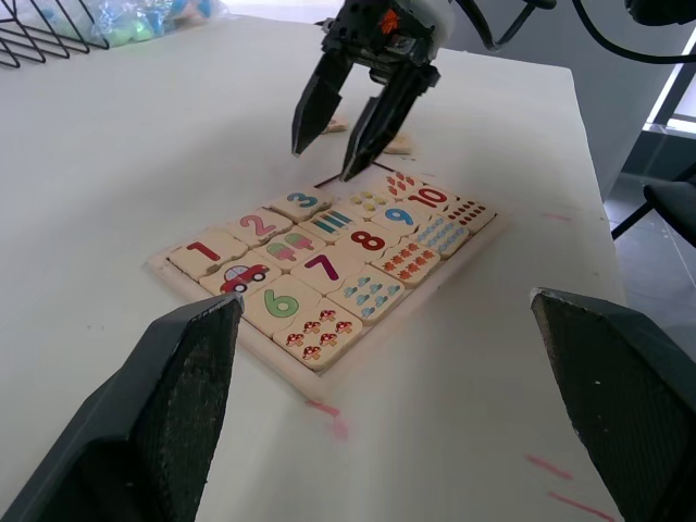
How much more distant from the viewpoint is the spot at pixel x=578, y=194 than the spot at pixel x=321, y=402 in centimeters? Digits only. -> 16.4
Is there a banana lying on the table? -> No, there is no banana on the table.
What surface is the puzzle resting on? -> The puzzle is resting on a white tabletop.
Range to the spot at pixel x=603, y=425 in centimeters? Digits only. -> 7.6
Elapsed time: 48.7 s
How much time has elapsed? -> The elapsed time is 48.7 s.
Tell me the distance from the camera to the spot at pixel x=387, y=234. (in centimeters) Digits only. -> 26.6
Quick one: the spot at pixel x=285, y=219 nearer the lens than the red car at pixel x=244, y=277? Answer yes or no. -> No
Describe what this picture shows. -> A wooden number puzzle with picture tiles sits on a white table, with a black robot gripper above it and another gripper's dark fingers in the foreground.
